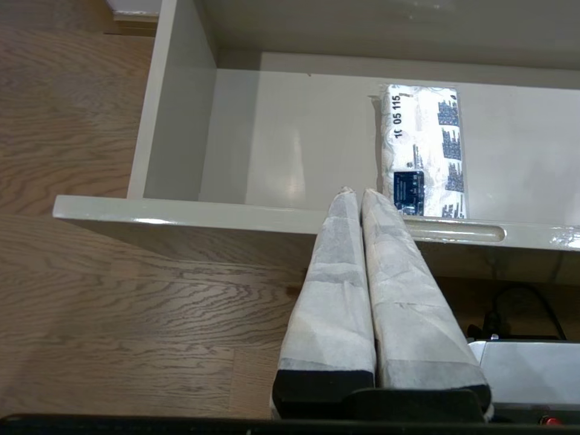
Prompt: Which of the two, the spot at pixel (130, 359) or the spot at pixel (557, 379), is further from the camera?
A. the spot at pixel (557, 379) B. the spot at pixel (130, 359)
Response: B. the spot at pixel (130, 359)

Prompt: Which of the two, the spot at pixel (8, 313) or the spot at pixel (456, 201), is further from the camera?
A. the spot at pixel (8, 313) B. the spot at pixel (456, 201)
Response: A. the spot at pixel (8, 313)

Prompt: Which of the two, the spot at pixel (448, 223) or the spot at pixel (230, 145), is further from the camera?
A. the spot at pixel (448, 223) B. the spot at pixel (230, 145)
Response: B. the spot at pixel (230, 145)

Prompt: Checking: how far is the spot at pixel (234, 137) from my camera right now?
A. 0.545 m B. 0.358 m C. 0.235 m
Response: A. 0.545 m

Prompt: Distance from the spot at pixel (456, 201) to the spot at pixel (557, 379)?
A. 0.619 m B. 0.347 m C. 1.103 m
Response: B. 0.347 m

Prompt: The spot at pixel (130, 359) from the spot at pixel (234, 137), distance?
A. 1.070 m B. 0.588 m
Response: B. 0.588 m

